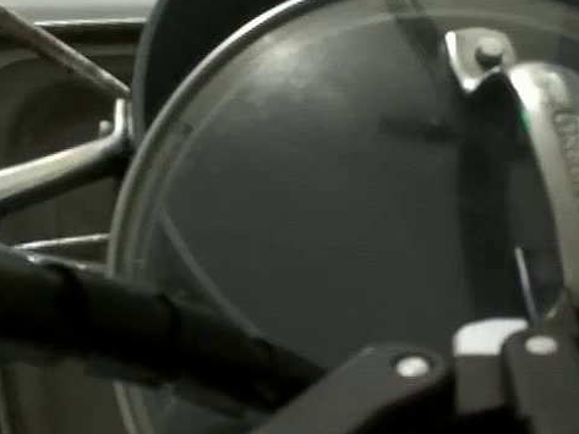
Prompt: What's the as-the-crow-flies distance from point (202,67) to point (454,115)?
(a) 3.7 centimeters
(b) 5.8 centimeters
Response: (b) 5.8 centimeters

Prompt: What's the as-the-crow-flies distance from point (491,273) to point (537,97)?
(a) 1.4 centimeters
(b) 4.5 centimeters
(c) 0.8 centimeters
(d) 2.5 centimeters
Response: (b) 4.5 centimeters

Prompt: What's the as-the-crow-flies distance from point (288,193) to point (486,262)?
(a) 2.3 centimeters
(b) 4.6 centimeters
(c) 0.6 centimeters
(d) 1.2 centimeters
Response: (b) 4.6 centimeters

Prompt: distance camera point (202,67)
(a) 20.4 centimeters
(b) 11.3 centimeters
Response: (a) 20.4 centimeters

Prompt: Would you say point (537,97) or point (454,115) is farther from the camera?
(a) point (454,115)
(b) point (537,97)
Response: (a) point (454,115)

Prompt: Tell me: point (491,273) or point (1,48), which is nearer the camera?
(a) point (491,273)
(b) point (1,48)
Response: (a) point (491,273)

